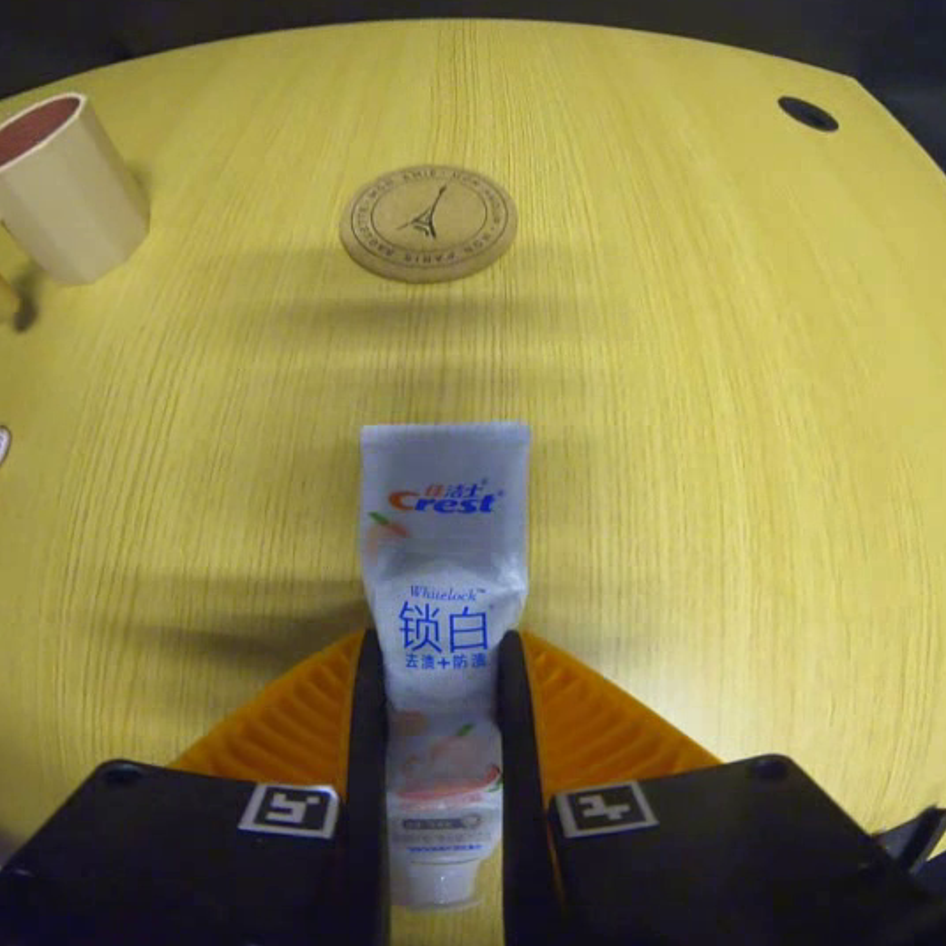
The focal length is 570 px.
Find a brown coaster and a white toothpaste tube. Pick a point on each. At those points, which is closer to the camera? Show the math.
Brown coaster: pixel (429, 217), depth ≈ 28.0 cm
White toothpaste tube: pixel (445, 473), depth ≈ 12.8 cm
Depths: 12.8 < 28.0
Closer: white toothpaste tube
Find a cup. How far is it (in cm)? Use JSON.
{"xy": [46, 173], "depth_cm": 20.4}
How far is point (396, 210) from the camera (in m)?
0.284
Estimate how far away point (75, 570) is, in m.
0.195
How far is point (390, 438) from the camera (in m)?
0.129
